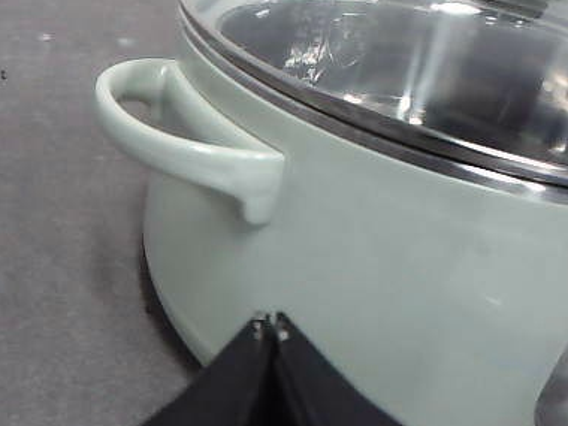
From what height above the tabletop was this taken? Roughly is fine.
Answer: about 218 millimeters
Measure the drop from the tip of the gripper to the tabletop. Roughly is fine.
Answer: about 124 millimeters
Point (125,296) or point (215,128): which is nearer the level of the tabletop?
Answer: point (125,296)
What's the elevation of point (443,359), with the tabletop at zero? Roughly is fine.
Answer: about 80 millimeters
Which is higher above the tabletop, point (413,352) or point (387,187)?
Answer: point (387,187)
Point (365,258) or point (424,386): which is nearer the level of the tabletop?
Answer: point (424,386)
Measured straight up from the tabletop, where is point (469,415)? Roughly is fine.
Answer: about 62 millimeters
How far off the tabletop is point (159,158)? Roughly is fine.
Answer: about 119 millimeters
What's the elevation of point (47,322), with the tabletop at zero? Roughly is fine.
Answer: about 0 millimeters
